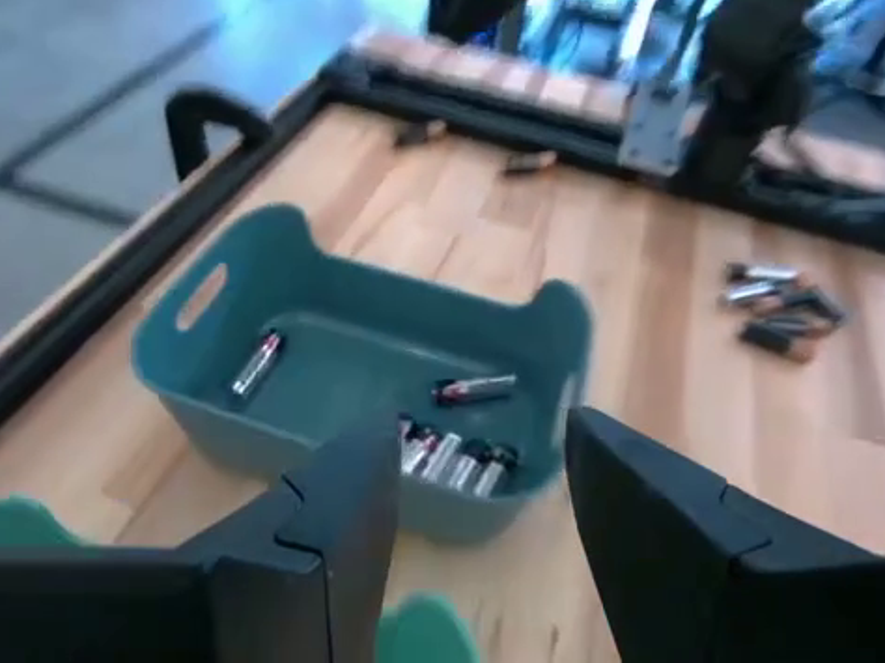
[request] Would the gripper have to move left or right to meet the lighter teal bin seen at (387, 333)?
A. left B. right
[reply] A. left
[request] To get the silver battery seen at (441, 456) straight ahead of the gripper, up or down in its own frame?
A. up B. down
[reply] B. down
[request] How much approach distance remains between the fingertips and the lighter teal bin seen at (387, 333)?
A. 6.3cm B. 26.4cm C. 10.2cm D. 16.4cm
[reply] B. 26.4cm
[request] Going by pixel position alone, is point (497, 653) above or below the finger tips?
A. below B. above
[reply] A. below
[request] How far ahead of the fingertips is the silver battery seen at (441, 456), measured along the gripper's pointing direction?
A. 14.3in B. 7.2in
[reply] B. 7.2in
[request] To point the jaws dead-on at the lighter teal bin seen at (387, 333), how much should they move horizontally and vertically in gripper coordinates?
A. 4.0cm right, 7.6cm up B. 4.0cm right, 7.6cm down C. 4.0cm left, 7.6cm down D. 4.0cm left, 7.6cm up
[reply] C. 4.0cm left, 7.6cm down
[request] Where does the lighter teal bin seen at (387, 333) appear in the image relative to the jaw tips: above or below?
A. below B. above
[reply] B. above
